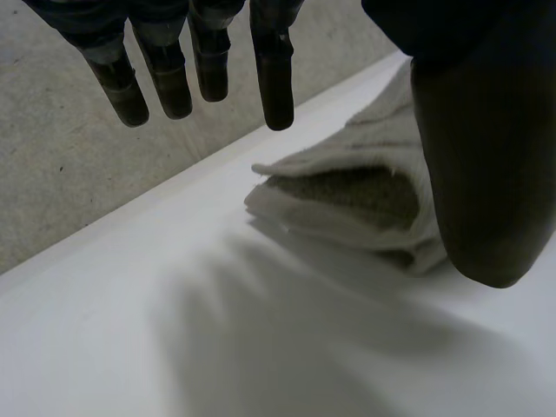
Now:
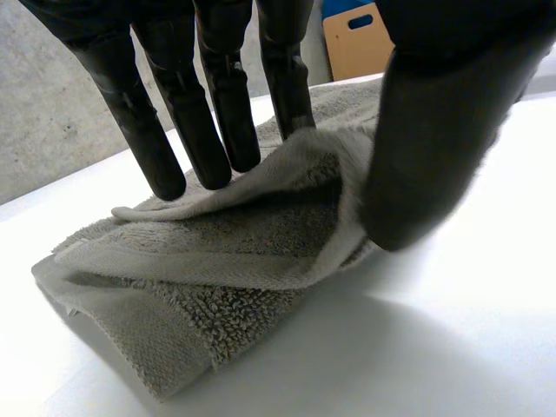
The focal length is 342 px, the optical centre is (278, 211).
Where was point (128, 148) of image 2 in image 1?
[312, 97]
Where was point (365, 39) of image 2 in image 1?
out of view
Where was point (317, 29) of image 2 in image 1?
out of view
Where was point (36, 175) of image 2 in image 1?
[245, 122]
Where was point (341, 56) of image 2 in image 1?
out of view
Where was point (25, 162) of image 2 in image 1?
[238, 112]
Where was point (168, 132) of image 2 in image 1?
[346, 80]
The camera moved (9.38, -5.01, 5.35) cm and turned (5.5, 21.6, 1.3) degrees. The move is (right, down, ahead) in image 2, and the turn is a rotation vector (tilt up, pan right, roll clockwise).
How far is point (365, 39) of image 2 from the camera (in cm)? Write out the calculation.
In image 1: out of view, so can't triangulate
Estimated depth ≈ 118.0 cm
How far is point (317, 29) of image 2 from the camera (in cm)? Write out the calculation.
In image 1: out of view, so can't triangulate
Estimated depth ≈ 126.8 cm
